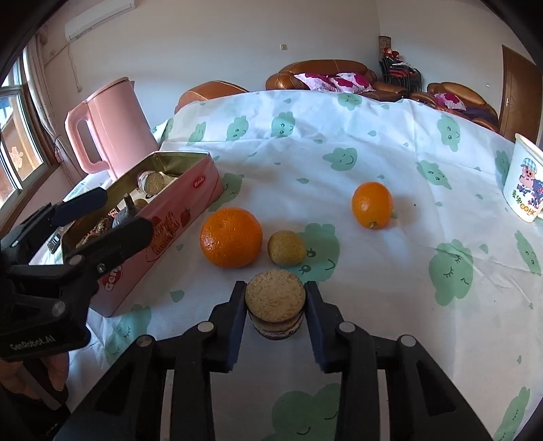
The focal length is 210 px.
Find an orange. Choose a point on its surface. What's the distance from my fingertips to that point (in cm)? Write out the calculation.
Where the fingertips would meet: pixel (275, 291), depth ≈ 12.9 cm
Orange: pixel (230, 236), depth ≈ 13.4 cm
Forward = object depth - fingertip depth = 13.4 - 12.9 = 0.5 cm
Right of the fingertips ≈ -2.9 cm
Down from the fingertips ≈ -3.5 cm
Straight-line distance = sqrt(forward^2 + right^2 + down^2) = sqrt(0.5^2 + (-2.9)^2 + (-3.5)^2) = 4.6 cm
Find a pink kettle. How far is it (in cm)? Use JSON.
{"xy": [114, 118], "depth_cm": 27.7}
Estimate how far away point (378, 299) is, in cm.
11.9
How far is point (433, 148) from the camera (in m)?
0.23
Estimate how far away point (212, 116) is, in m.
0.37
